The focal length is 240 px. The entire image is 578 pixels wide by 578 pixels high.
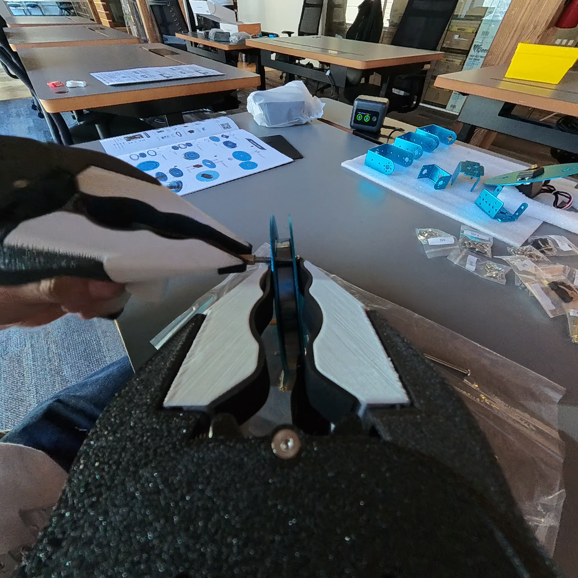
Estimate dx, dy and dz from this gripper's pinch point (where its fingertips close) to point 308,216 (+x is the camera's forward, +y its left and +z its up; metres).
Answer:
(0.207, -0.030, 0.092)

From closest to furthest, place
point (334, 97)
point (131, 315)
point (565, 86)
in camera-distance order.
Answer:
point (131, 315), point (565, 86), point (334, 97)

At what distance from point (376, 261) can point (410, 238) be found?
2.87 inches

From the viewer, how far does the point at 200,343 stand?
8.1cm

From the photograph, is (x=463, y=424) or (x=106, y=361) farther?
(x=106, y=361)

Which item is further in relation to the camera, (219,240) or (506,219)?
(506,219)

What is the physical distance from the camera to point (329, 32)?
13.555 ft

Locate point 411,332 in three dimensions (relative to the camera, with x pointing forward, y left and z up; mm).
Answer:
(234, -118, -42)

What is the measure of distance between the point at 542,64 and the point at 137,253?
1.612 meters

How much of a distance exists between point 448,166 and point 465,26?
13.847 feet

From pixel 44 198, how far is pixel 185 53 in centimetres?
181.3

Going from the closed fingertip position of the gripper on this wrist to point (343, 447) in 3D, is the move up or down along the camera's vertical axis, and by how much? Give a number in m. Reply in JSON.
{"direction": "down", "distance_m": 0.048}

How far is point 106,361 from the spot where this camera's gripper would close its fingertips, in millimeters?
1170

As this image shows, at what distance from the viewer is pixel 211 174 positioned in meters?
0.431

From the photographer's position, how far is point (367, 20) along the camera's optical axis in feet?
9.975

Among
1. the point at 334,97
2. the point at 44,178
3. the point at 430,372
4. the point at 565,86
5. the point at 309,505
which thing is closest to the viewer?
the point at 309,505

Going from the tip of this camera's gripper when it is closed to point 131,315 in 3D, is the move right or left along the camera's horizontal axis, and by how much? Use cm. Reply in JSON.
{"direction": "left", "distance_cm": 15.7}

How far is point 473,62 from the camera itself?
2.976 m

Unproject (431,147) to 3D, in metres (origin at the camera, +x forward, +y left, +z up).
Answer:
(0.502, -0.294, 0.293)

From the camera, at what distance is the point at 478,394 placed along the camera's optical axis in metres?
0.198

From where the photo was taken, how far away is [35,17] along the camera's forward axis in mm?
3191

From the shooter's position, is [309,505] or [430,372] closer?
[309,505]

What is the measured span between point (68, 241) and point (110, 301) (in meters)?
0.064

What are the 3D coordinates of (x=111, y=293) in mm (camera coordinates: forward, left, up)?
(152, 111, -3)

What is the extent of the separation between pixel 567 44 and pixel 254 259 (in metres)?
3.177

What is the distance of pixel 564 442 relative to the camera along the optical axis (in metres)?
0.177

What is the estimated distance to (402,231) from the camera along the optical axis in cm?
33.8
